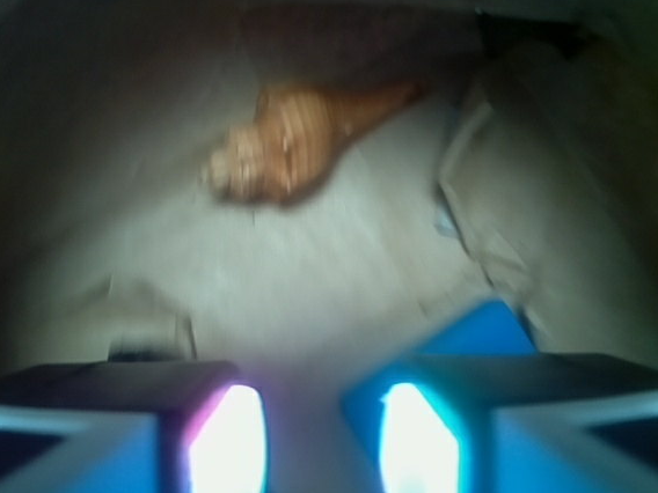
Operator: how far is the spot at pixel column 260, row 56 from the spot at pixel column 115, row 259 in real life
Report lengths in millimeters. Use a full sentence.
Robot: distance from the spot at pixel column 115, row 259 to the spot at pixel column 260, row 56 is roughly 87 millimetres
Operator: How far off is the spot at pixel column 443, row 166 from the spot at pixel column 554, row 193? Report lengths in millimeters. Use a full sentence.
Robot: The direct distance between the spot at pixel column 554, row 193 and the spot at pixel column 443, row 166 works out to 42 millimetres.
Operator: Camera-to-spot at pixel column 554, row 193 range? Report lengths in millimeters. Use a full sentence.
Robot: The spot at pixel column 554, row 193 sits 140 millimetres from the camera.
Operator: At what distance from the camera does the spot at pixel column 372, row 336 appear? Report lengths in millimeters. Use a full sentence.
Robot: The distance between the camera and the spot at pixel column 372, row 336 comes out to 131 millimetres.
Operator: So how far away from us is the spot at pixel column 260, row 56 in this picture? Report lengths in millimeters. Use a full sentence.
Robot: From the lens, the spot at pixel column 260, row 56 is about 131 millimetres away.
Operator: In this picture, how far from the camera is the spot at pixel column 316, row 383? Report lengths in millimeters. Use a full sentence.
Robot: The depth of the spot at pixel column 316, row 383 is 127 millimetres.
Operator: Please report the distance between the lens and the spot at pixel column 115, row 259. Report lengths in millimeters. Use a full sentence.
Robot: From the lens, the spot at pixel column 115, row 259 is about 128 millimetres away.
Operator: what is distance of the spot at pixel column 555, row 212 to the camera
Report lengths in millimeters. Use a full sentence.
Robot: The camera sees the spot at pixel column 555, row 212 at a depth of 139 millimetres.
